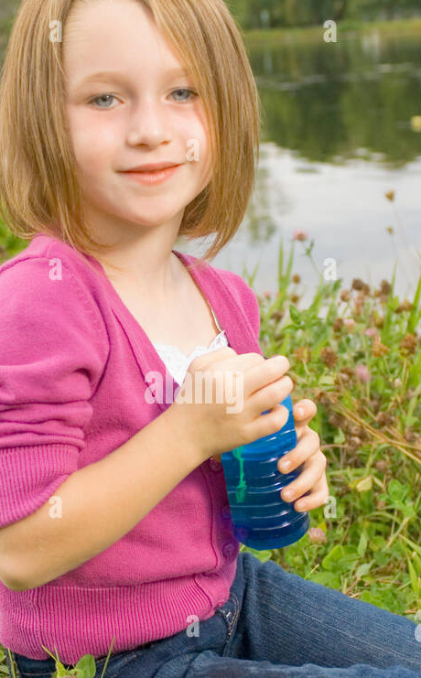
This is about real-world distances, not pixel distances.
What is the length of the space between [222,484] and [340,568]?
64cm

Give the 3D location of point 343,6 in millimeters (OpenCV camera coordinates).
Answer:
(773, -1924, 6794)

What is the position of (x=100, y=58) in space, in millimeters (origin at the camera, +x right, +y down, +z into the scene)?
(-170, -431, 1785)

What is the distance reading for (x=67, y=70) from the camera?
70.7 inches

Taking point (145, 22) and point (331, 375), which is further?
point (331, 375)

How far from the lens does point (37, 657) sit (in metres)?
1.77

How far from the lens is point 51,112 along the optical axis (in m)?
1.79

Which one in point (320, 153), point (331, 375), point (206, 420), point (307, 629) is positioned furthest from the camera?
point (320, 153)

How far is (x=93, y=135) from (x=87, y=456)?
19.5 inches

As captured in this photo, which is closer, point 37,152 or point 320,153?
point 37,152

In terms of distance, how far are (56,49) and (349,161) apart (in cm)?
367

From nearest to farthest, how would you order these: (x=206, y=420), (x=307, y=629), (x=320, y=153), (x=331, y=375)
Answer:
(x=206, y=420)
(x=307, y=629)
(x=331, y=375)
(x=320, y=153)

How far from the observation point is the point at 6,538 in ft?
5.11

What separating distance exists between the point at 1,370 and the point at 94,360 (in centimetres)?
15

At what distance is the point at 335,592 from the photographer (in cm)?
206

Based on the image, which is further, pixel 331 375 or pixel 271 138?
pixel 271 138

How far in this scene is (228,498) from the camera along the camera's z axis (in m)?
1.89

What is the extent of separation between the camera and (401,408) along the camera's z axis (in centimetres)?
274

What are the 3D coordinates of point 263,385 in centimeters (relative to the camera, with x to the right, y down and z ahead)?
(8, 7, 170)

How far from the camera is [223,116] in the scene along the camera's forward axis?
1947 mm

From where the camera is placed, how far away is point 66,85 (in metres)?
1.80

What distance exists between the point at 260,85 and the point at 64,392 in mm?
5606

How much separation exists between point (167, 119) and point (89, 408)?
1.62 ft
